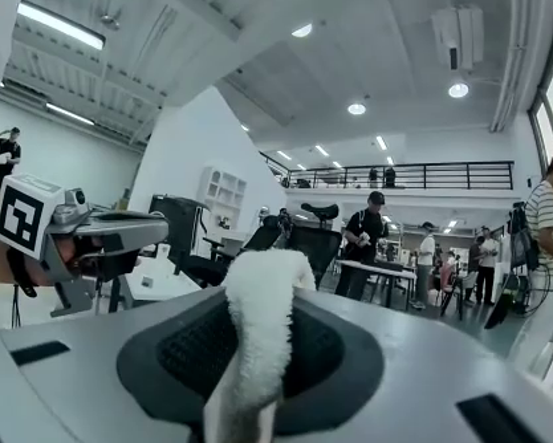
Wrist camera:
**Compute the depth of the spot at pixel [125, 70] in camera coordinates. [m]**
1.992 m

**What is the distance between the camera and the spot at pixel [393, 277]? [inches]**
70.1 in

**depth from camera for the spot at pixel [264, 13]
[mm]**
1116 mm

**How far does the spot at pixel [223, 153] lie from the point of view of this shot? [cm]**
414.1 cm

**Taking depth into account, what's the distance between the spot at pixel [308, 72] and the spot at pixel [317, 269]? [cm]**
598.4 cm

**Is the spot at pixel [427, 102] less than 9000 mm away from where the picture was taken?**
yes

